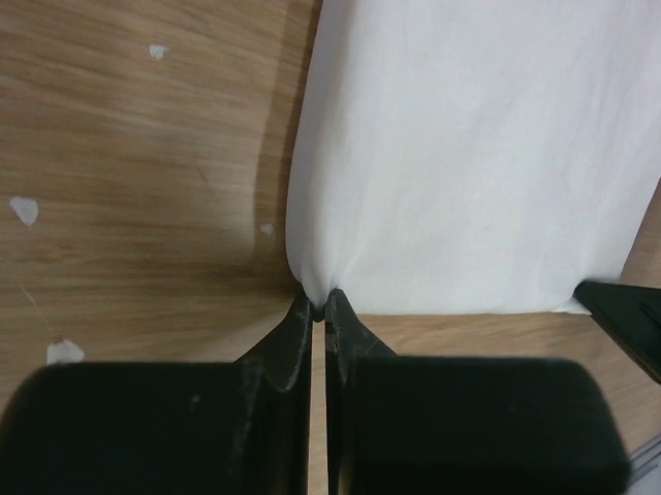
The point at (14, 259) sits 100 millimeters from the camera.
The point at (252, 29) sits 115 millimeters from the camera.
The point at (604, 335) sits 343 millimeters from the camera.
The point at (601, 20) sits 189 millimeters from the camera.
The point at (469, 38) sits 151 millimeters from the camera.
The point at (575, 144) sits 209 millimeters from the camera.
